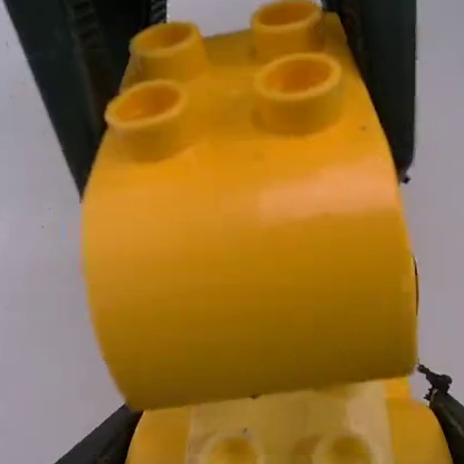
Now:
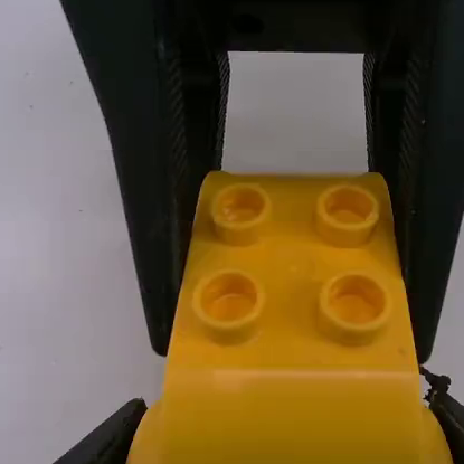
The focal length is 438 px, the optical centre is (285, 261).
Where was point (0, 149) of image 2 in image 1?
out of view
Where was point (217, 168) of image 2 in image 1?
moved
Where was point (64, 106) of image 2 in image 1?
[16, 131]
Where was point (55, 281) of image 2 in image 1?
[20, 291]
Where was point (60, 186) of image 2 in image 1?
[19, 204]
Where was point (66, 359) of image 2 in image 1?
[36, 360]
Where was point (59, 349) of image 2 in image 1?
[29, 352]
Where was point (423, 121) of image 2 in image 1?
moved
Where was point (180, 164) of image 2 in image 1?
moved
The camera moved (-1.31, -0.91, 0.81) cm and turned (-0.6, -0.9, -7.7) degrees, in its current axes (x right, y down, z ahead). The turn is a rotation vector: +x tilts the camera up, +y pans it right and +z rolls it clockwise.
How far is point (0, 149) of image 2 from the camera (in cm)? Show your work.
In image 1: out of view, so can't triangulate
Depth ≈ 16.9 cm
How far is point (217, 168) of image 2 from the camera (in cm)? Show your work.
In image 1: it moved, so can't triangulate
Depth ≈ 10.2 cm
